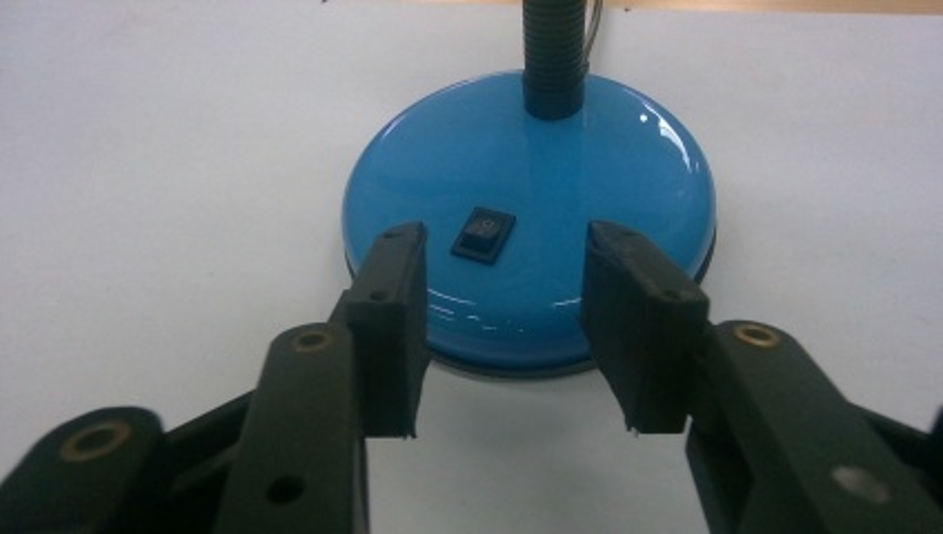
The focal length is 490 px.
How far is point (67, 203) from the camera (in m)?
0.240
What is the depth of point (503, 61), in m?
0.271
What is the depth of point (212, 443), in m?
0.067
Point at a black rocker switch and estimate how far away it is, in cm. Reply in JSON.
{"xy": [485, 234], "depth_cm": 15.9}
